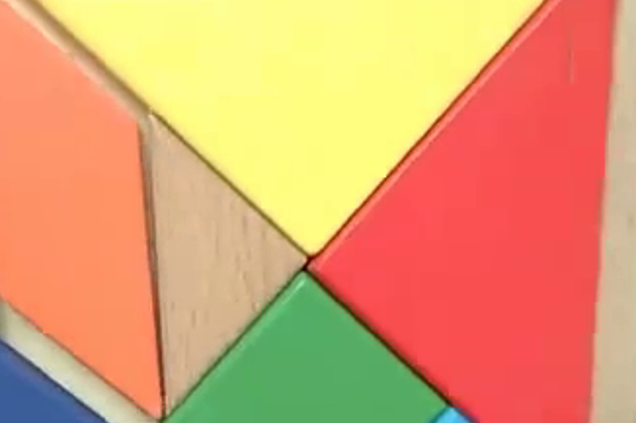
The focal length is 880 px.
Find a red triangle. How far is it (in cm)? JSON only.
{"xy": [465, 260], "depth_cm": 14.3}
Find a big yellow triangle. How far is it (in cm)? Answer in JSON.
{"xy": [301, 49], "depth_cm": 13.5}
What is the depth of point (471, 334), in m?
0.146
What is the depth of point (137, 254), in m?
0.141
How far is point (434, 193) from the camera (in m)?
0.140
